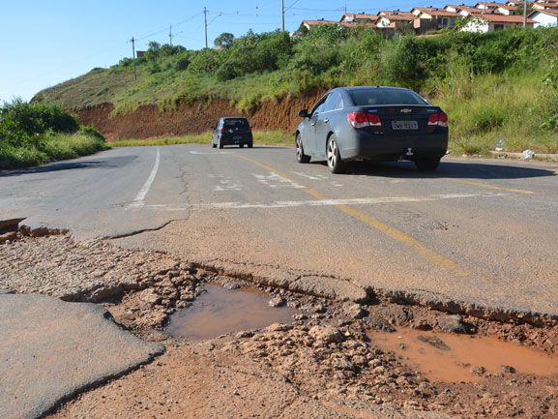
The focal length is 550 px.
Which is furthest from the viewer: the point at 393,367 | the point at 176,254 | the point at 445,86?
the point at 445,86

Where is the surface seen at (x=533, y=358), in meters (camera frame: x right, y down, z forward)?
(1.34, 0.78, 2.92)

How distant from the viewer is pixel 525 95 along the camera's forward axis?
18332mm

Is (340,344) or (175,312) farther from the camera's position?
(175,312)

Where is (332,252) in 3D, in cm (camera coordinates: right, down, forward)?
(46, 37, 478)

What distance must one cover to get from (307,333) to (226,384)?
75 centimetres

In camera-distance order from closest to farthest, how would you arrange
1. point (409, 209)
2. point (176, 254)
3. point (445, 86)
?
point (176, 254) → point (409, 209) → point (445, 86)

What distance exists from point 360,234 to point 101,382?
326cm

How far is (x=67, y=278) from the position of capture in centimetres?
428

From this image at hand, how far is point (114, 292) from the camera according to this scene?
4.02 m

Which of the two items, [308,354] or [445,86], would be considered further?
[445,86]

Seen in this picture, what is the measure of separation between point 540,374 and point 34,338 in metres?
2.71

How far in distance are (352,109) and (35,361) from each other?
753 cm

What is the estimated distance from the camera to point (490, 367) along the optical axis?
2.82 meters

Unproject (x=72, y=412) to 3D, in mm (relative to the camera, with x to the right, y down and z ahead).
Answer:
(-886, 869, 2364)

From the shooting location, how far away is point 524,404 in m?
2.39

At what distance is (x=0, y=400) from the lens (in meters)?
2.47

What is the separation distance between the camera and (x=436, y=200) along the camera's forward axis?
7.06 meters

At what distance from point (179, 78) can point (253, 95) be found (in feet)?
78.0

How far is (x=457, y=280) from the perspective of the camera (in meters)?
3.92

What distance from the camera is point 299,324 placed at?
3376 millimetres

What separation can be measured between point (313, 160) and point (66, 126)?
3804cm

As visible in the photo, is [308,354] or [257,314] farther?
[257,314]
